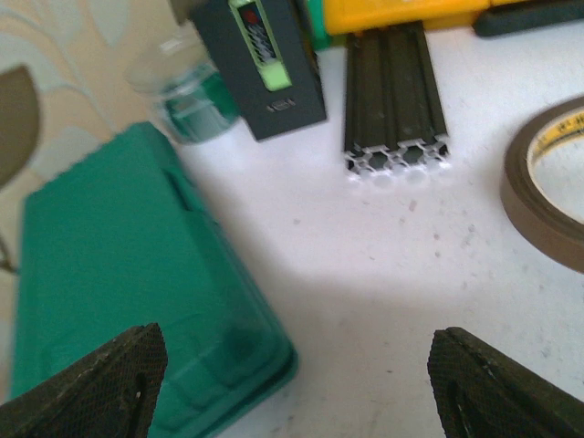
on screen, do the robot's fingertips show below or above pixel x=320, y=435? above
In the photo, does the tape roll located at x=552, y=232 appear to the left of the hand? no
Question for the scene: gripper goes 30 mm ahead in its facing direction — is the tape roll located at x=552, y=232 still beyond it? yes
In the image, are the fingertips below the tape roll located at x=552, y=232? yes
